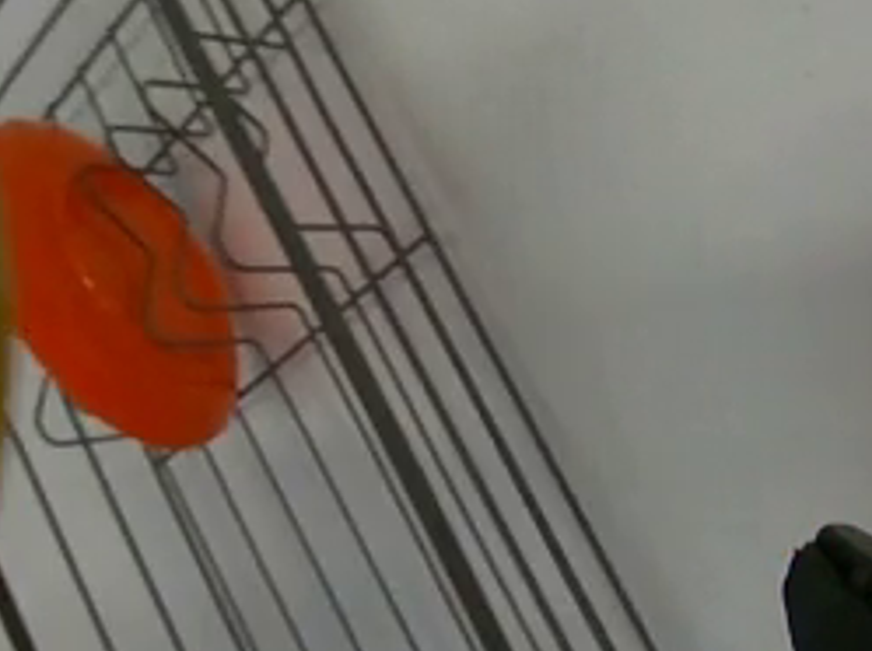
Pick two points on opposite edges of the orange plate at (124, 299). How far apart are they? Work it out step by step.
Real span ≈ 12.0 cm
Edge pixels: (92, 146), (147, 442)
Apparent span = √((147 − 92)² + (442 − 146)²) = 301 px
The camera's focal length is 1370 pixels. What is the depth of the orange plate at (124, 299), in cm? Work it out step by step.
Depth = focal length × real span ÷ apparent span = 1370 × 12.0 ÷ 301 = 54.6 cm
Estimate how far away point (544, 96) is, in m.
0.48
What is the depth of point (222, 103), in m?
0.44
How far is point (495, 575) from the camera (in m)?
0.52
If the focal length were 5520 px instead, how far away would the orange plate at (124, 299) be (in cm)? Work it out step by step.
Depth = focal length × real span ÷ apparent span = 5520 × 12.0 ÷ 301 = 220.1 cm
